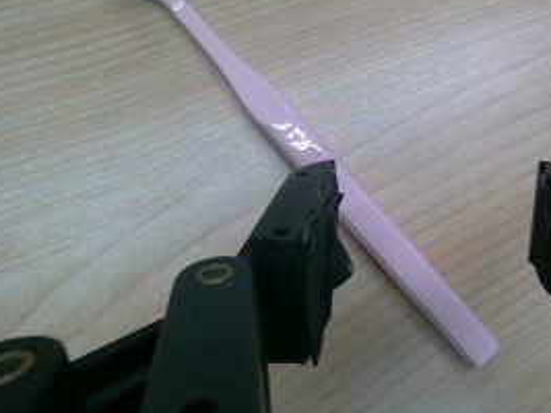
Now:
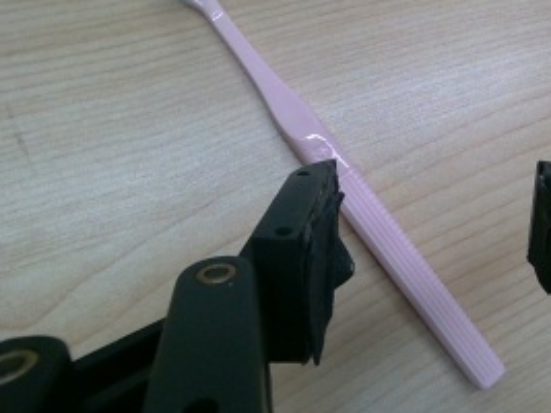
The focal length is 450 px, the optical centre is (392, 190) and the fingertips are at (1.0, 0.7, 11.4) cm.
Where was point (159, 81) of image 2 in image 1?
[125, 77]
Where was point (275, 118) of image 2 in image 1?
[246, 107]
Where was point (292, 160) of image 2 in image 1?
[266, 147]
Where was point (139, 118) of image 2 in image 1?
[106, 116]
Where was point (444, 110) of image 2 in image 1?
[419, 87]
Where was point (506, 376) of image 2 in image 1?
[501, 352]
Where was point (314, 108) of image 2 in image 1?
[285, 94]
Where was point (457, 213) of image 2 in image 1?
[439, 190]
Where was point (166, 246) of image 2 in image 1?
[142, 243]
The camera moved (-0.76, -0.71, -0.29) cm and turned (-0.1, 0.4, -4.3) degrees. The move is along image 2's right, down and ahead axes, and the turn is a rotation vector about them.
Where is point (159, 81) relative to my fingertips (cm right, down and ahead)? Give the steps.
Match in image 1: (125, 77)
Lens distortion: small
With the camera's turn undone = (125, 77) rotated by (0.1, -0.4, 4.3) degrees = (130, 56)
Parallax in x = 130 - 159 = -29 px
Pixels from centre = 130 - 392 = -262 px
Depth = (focal length · move right - pixels from centre · move ahead) / parallax = (450 · (-0.76) - (-262) · (-0.29)) / (-29) = (-342 - 75.98) / (-29) = -417.98 / (-29) = 14.4 cm
Right of the camera = (x - centre x) · depth / focal length = (159 - 392) · 14.4 / 450 = -7.5 cm
Down from the camera = (y - centre y) · depth / focal length = (81 - 190) · 14.4 / 450 = -3.5 cm
From the fingertips = (right, down, depth) - fingertips = (-7.5, -3.5, 14.4) - (1.0, 0.7, 11.4) = (-8.5, -4.2, 3.0) cm
Between the fingers? no
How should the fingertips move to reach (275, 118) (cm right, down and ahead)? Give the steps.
Match in image 1: (246, 107)
Lens distortion: small
With the camera's turn undone = (246, 107) rotated by (0.1, -0.4, 4.3) degrees = (249, 95)
Parallax in x = 249 - 275 = -26 px
Pixels from centre = 249 - 392 = -143 px
Depth = (focal length · move right - pixels from centre · move ahead) / parallax = (450 · (-0.76) - (-143) · (-0.29)) / (-26) = (-342 - 41.47) / (-26) = -383.47 / (-26) = 14.7 cm
Right of the camera = (x - centre x) · depth / focal length = (275 - 392) · 14.7 / 450 = -3.8 cm
Down from the camera = (y - centre y) · depth / focal length = (118 - 190) · 14.7 / 450 = -2.4 cm
From the fingertips = (right, down, depth) - fingertips = (-3.8, -2.4, 14.7) - (1.0, 0.7, 11.4) = (-4.8, -3.1, 3.3) cm
Between the fingers? no
